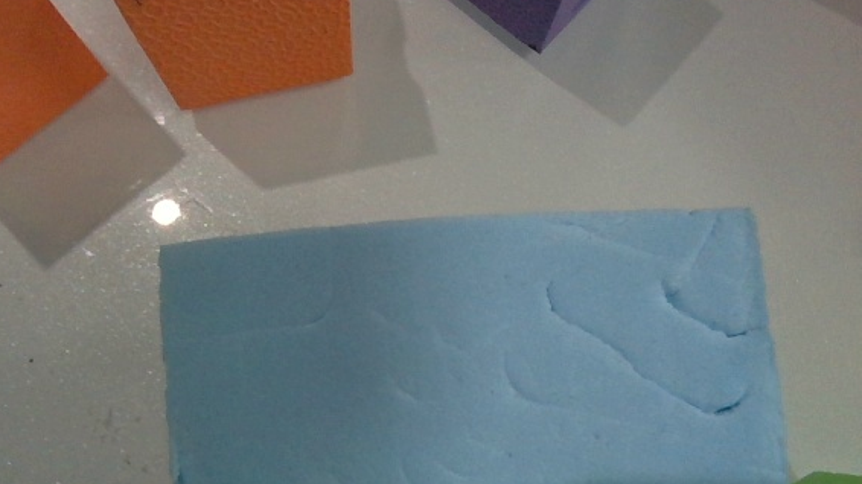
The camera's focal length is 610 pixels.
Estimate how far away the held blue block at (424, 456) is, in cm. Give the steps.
Real size ≈ 6.4 cm
Endpoints: (171, 466), (784, 444)
Apparent size = sqrt((784 - 171)^2 + (466 - 444)^2) = 613 px
Distance = focal length * real size / apparent size = 610 * 6.4 / 613 = 6.4 cm
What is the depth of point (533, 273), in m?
0.065
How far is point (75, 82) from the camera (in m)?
0.197
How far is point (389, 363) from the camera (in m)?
0.063
